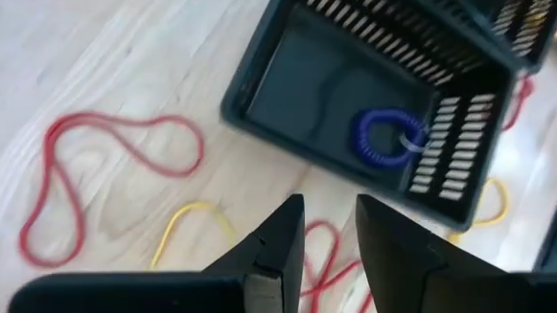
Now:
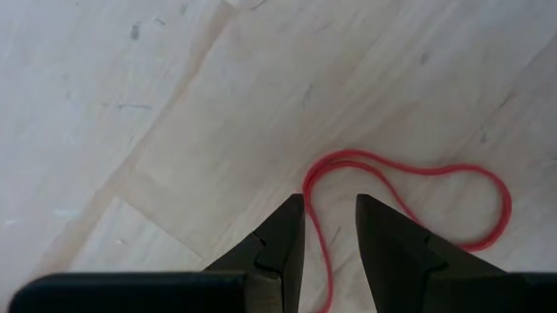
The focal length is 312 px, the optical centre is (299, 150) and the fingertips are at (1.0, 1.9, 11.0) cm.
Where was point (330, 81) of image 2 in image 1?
[58, 65]
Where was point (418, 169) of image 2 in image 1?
[138, 122]
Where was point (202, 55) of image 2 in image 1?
out of view
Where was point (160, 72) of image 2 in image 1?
out of view
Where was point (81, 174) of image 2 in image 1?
out of view
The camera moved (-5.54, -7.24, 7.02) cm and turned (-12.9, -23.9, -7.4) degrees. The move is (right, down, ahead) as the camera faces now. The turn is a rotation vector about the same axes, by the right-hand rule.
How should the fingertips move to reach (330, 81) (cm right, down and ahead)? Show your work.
In image 1: (58, 65)
Lens distortion: small
Without the rotation = (58, 65) rotated by (12.9, 23.9, 7.4) degrees = (226, -13)
Disparity in x = 226 - 330 = -104 px
Pixels from centre = 226 - 299 = -73 px
Depth = (focal length × move right - pixels from centre × move ahead) / disparity = (312 × (-5.54) - (-73) × 7.02) / (-104) = (-1728.48 - (-512.46)) / (-104) = -1216.02 / (-104) = 11.7 cm
Right of the camera = (x - centre x) × depth / focal length = (330 - 299) × 11.7 / 312 = 1.2 cm
Down from the camera = (y - centre y) × depth / focal length = (81 - 150) × 11.7 / 312 = -2.6 cm
From the fingertips = (right, down, depth) - fingertips = (1.2, -2.6, 11.7) - (1.0, 1.9, 11.0) = (0.2, -4.5, 0.7) cm
Would closing now pinch that exact spot? no
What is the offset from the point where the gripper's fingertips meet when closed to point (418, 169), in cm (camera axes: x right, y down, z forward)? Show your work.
In image 1: (138, 122)
Lens distortion: small
Without the rotation = (138, 122) rotated by (12.9, 23.9, 7.4) degrees = (286, 44)
Disparity in x = 286 - 418 = -132 px
Pixels from centre = 286 - 299 = -13 px
Depth = (focal length × move right - pixels from centre × move ahead) / disparity = (312 × (-5.54) - (-13) × 7.02) / (-132) = (-1728.48 - (-91.26)) / (-132) = -1637.22 / (-132) = 12.4 cm
Right of the camera = (x - centre x) × depth / focal length = (418 - 299) × 12.4 / 312 = 4.7 cm
Down from the camera = (y - centre y) × depth / focal length = (169 - 150) × 12.4 / 312 = 0.8 cm
From the fingertips = (right, down, depth) - fingertips = (4.7, 0.8, 12.4) - (1.0, 1.9, 11.0) = (3.7, -1.1, 1.4) cm
Would closing now pinch that exact spot? no
